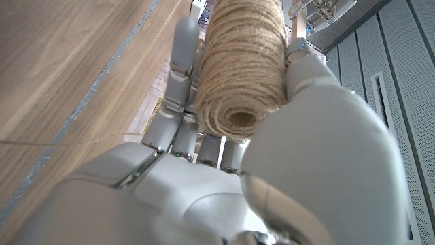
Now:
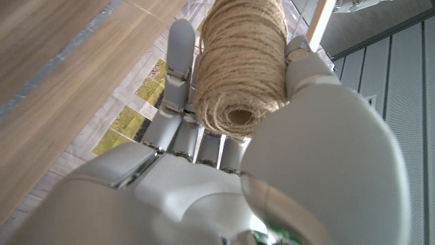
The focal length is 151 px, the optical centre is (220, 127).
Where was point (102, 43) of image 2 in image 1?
[106, 97]
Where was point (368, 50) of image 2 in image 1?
[358, 32]
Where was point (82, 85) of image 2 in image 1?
[95, 137]
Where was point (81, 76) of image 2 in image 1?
[93, 129]
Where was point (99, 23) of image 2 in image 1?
[101, 82]
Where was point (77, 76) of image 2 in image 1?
[89, 130]
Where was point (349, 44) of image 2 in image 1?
[337, 33]
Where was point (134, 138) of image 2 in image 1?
hidden
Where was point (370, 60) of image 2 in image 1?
[363, 41]
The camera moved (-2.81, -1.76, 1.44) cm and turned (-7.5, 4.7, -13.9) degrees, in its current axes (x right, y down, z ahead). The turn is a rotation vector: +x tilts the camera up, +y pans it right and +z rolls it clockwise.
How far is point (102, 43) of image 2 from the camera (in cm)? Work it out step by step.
In image 1: (106, 97)
Lens distortion: small, but non-square pixels can throw off triangulation
Depth by eye: about 28.3 cm
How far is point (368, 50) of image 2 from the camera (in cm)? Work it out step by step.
In image 1: (358, 32)
Lens distortion: small, but non-square pixels can throw off triangulation
Depth by eye: about 168.1 cm
